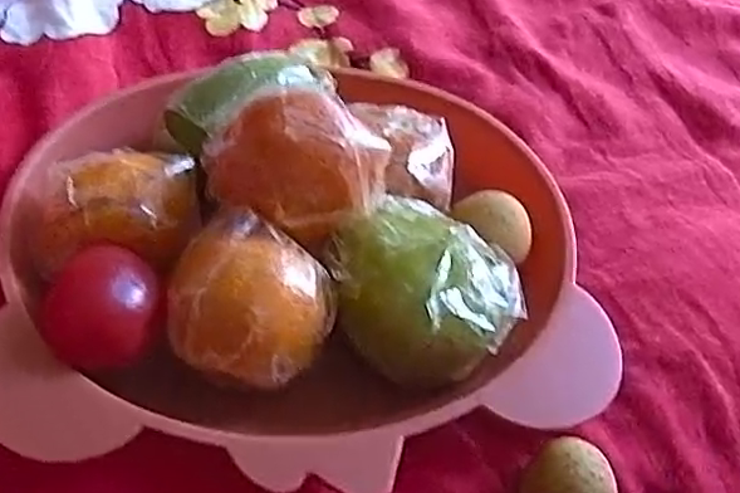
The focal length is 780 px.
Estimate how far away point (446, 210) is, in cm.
21.9
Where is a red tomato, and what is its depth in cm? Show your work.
Position in the image: (102, 306)
Edge pixels: (59, 360), (146, 262)
Size in pixels = sqrt((146 - 59)^2 + (360 - 262)^2) = 131 px
Real size ≈ 3.0 cm
Depth = focal length * real size / size in pixels = 780 * 3.0 / 131 = 17.9 cm
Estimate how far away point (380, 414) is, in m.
0.182
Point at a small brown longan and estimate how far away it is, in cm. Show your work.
Position in the image: (493, 219)
Edge pixels: (470, 195), (532, 244)
Size in pixels = sqrt((532 - 470)^2 + (244 - 195)^2) = 79 px
Real size ≈ 2.2 cm
Depth = focal length * real size / size in pixels = 780 * 2.2 / 79 = 21.7 cm
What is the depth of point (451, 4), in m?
0.286
